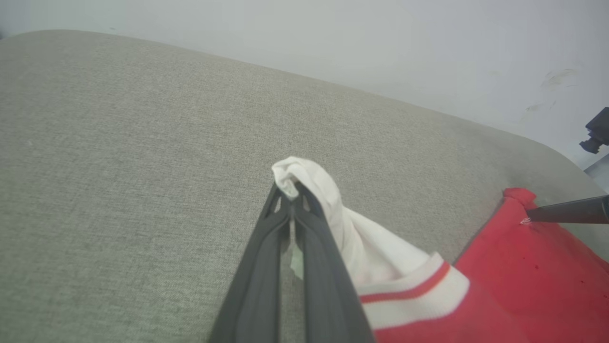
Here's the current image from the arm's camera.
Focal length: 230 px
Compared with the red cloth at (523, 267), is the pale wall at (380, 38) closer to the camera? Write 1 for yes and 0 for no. 0
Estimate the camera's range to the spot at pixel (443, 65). 57.3 cm.
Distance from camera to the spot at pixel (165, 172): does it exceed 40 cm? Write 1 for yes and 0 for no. 0
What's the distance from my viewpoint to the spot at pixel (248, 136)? 23.8 cm.
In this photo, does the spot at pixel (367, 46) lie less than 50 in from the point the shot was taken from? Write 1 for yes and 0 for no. 1
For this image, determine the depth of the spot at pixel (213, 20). 49.8 cm.
